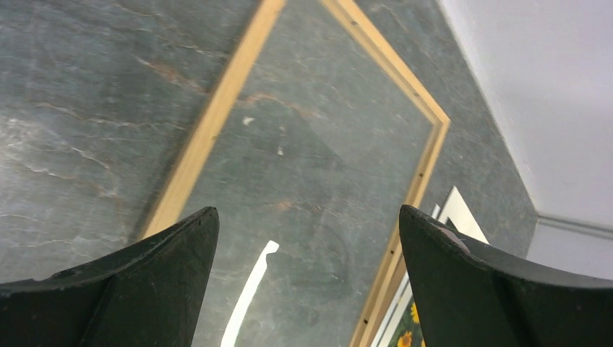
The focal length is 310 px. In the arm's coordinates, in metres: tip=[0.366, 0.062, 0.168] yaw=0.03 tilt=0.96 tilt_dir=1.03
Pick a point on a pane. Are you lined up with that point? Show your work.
Pane: pixel (311, 165)
Spot straight below the gripper: (198, 179)
Gap right in the picture ≈ 0.125 m
Gap up in the picture ≈ 0.004 m
Picture right, in the arm's axes = (cos(yaw), sin(yaw)) = (cos(0.03), sin(0.03)) = (1.000, 0.030)
Picture up, in the arm's axes = (-sin(yaw), cos(yaw)) = (-0.030, 1.000)
Move = gap right × picture right + gap up × picture up = 0.125 × (1.000, 0.030) + 0.004 × (-0.030, 1.000) = (0.125, 0.008) m
Goal = tip + move = (0.366, 0.062) + (0.125, 0.008) = (0.491, 0.070) m
Distance to move = √(0.125² + 0.008²) = 0.125 m
Lined up (within 0.02 m)? 0.125 ≥ 0.02, so no
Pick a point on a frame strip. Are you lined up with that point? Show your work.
Frame strip: pixel (209, 124)
Spot straight below the gripper: (198, 179)
Gap right in the picture ≈ 0.006 m
Gap up in the picture ≈ 0.047 m
Picture right, in the arm's axes = (cos(yaw), sin(yaw)) = (cos(0.03), sin(0.03)) = (1.000, 0.030)
Picture up, in the arm's axes = (-sin(yaw), cos(yaw)) = (-0.030, 1.000)
Move = gap right × picture right + gap up × picture up = 0.006 × (1.000, 0.030) + 0.047 × (-0.030, 1.000) = (0.005, 0.047) m
Goal = tip + move = (0.366, 0.062) + (0.005, 0.047) = (0.371, 0.109) m
Distance to move = √(0.005² + 0.047²) = 0.047 m
Lined up (within 0.02 m)? 0.047 ≥ 0.02, so no
